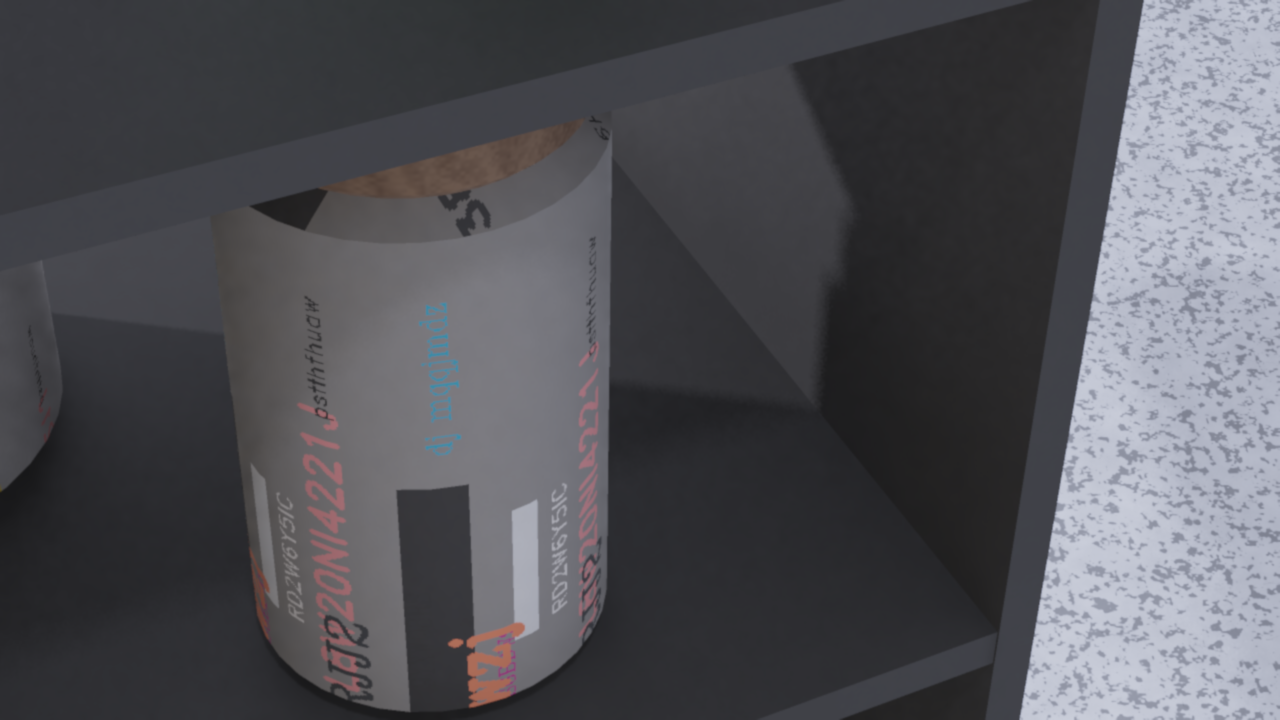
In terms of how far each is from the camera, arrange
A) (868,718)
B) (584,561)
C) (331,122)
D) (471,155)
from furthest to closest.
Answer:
(868,718) > (584,561) > (471,155) > (331,122)

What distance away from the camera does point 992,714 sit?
0.485m

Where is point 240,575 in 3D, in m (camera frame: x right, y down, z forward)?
(-0.077, 0.041, 0.478)

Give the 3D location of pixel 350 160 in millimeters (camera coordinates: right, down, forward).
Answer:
(-39, -27, 334)

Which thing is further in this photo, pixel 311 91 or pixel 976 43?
pixel 976 43

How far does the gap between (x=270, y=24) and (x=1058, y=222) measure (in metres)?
0.136

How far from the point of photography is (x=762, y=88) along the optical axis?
0.498m

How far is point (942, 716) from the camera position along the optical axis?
50.3 cm

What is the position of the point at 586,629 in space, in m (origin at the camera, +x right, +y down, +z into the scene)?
(-0.010, 0.049, 0.457)

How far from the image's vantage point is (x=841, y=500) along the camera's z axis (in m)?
0.496

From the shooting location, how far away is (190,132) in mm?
329

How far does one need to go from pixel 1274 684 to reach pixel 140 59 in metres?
1.653

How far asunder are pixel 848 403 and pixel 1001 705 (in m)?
0.067

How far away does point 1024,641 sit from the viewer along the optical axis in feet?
1.557

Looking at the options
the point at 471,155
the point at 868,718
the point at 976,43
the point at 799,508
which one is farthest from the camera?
the point at 868,718

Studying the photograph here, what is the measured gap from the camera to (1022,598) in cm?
46.6

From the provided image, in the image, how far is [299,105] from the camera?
0.334 metres

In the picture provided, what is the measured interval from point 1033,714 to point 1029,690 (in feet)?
0.078

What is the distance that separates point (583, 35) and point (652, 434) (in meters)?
0.174

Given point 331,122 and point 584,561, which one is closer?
point 331,122

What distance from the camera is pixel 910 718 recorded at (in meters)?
0.517

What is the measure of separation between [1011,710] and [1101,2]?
0.537 feet

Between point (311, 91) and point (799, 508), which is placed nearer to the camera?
point (311, 91)
